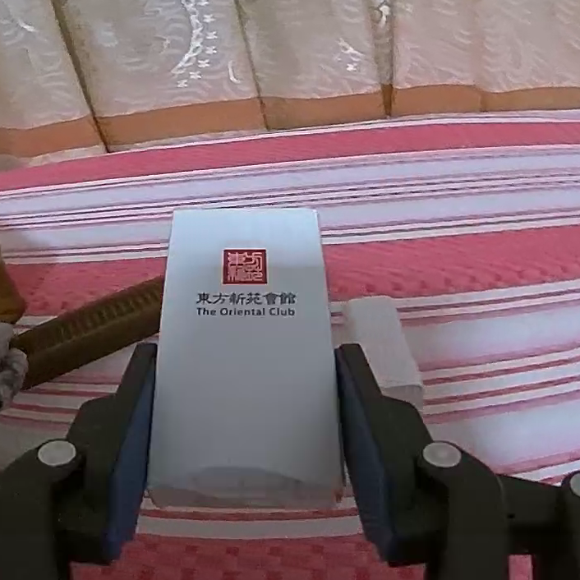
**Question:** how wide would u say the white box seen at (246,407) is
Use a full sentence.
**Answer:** A grasp on the white box seen at (246,407) requires a jaw opening of about 3.9 cm.

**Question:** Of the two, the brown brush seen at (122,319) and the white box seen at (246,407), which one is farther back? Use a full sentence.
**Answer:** Given the brown brush seen at (122,319) and the white box seen at (246,407), the farther one from the lens is the brown brush.

